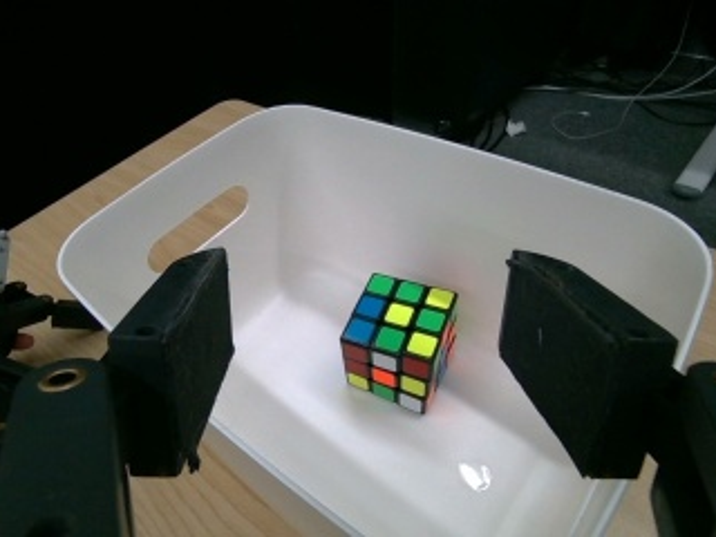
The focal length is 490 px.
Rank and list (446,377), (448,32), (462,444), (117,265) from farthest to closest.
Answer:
(448,32)
(446,377)
(462,444)
(117,265)

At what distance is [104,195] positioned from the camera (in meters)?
0.523

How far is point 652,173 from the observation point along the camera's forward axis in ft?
4.789

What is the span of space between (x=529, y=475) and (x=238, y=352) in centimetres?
20.6

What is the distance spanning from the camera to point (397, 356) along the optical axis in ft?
0.911

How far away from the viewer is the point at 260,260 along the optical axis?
1.196 ft

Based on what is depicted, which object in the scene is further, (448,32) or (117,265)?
(448,32)

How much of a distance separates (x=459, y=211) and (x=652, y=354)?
0.221 metres

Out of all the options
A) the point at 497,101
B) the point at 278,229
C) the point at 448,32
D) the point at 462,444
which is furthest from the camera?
the point at 497,101

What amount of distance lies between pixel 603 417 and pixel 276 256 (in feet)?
1.048

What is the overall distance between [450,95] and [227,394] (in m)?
1.409

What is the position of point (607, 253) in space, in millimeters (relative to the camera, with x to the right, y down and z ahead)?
(118, -7, 239)

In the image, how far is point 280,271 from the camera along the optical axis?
0.385 m

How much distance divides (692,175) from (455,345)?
1.365m

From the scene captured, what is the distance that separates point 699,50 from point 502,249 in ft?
6.398

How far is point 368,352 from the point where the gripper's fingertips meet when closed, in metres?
0.179

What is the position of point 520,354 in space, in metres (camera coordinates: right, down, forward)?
(0.032, 0.017, 0.098)

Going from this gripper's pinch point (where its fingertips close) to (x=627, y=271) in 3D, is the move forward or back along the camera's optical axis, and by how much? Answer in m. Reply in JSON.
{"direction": "forward", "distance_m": 0.122}

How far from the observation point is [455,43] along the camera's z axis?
141.1cm

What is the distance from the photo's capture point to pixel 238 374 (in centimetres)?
34.0

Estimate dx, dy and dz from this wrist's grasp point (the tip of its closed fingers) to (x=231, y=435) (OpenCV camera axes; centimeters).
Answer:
(-4.4, 4.9, 4.6)

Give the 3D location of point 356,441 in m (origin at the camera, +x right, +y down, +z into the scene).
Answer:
(-0.001, 0.107, 0.301)

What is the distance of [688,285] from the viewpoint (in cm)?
19.7

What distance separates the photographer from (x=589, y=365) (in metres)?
0.076

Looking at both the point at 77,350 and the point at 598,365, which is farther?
the point at 77,350

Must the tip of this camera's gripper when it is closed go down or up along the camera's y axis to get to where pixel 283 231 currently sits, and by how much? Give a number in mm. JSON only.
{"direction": "up", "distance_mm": 35}
